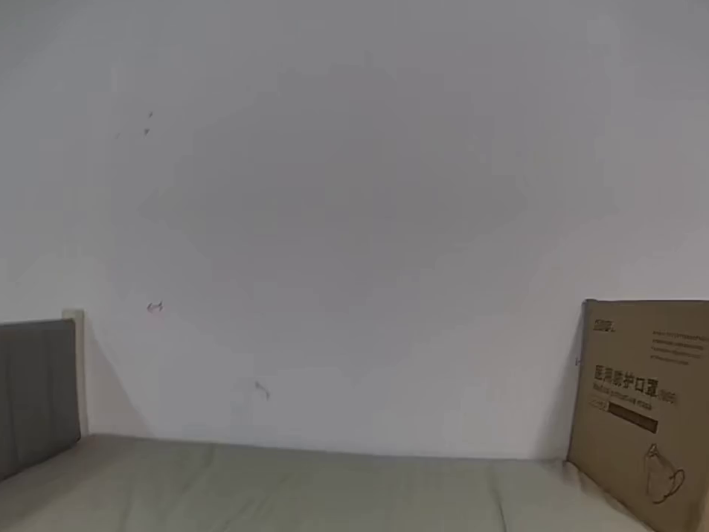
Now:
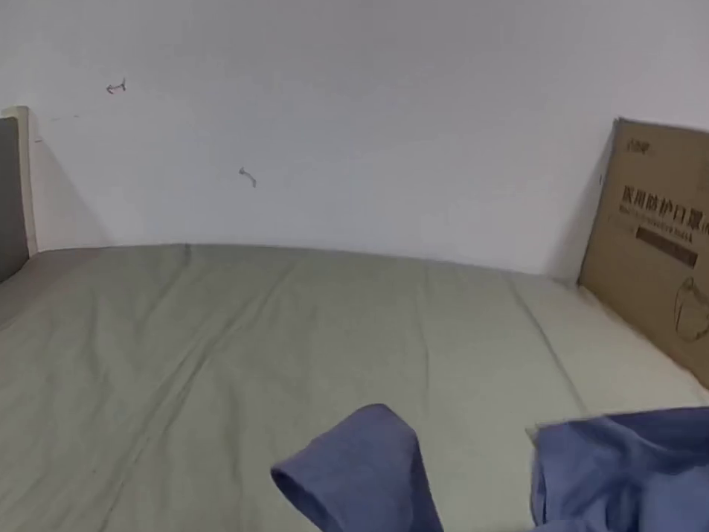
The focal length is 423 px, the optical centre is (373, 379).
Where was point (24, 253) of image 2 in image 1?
[76, 433]
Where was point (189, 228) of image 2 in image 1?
[214, 430]
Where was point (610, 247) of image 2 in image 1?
[589, 425]
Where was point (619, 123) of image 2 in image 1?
[587, 305]
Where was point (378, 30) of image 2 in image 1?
[362, 258]
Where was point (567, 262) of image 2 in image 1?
[553, 444]
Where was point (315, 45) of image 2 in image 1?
[311, 276]
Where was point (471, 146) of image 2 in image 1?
[450, 352]
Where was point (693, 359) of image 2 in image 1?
[661, 521]
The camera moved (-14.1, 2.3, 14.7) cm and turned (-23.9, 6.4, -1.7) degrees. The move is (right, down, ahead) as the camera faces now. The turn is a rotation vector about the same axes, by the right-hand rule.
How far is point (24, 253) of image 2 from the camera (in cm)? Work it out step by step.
In image 1: (76, 433)
Lens distortion: too large to triangulate
Estimated depth ≈ 77.9 cm
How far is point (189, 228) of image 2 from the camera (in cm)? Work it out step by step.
In image 1: (214, 430)
Lens distortion: too large to triangulate
Estimated depth ≈ 92.5 cm
